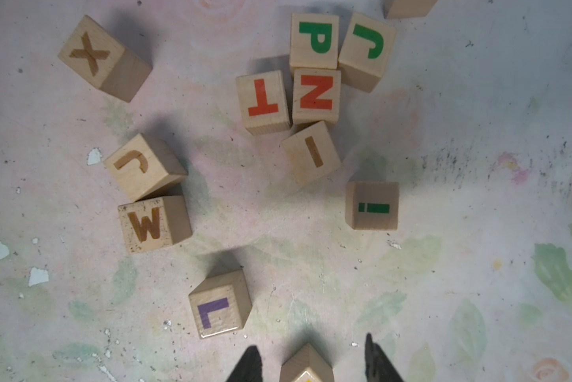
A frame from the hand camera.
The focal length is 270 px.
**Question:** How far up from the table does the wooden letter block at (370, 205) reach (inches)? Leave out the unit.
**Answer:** 1.2

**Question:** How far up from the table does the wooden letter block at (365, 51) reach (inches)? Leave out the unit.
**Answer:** 1.2

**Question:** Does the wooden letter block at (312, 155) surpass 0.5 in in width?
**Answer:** yes

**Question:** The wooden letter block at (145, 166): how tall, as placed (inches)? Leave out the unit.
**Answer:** 1.2

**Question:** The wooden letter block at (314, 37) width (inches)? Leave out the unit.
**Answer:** 1.2

